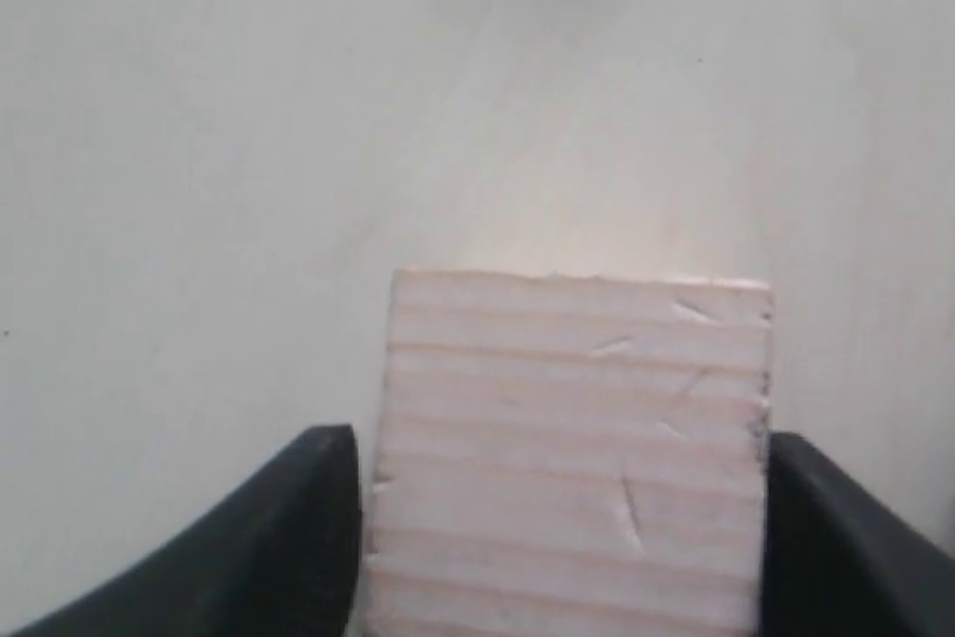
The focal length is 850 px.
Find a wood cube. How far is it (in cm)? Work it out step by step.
Pixel: (569, 484)
Endpoints: (375, 460), (764, 484)
Size in pixels = sqrt((764 - 375)^2 + (484 - 460)^2) = 390 px
True size ≈ 4.9 cm
Depth = focal length * true size / size in pixels = 850 * 4.9 / 390 = 10.7 cm
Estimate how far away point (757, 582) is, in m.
0.103
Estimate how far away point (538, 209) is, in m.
0.162
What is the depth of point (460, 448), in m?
0.109
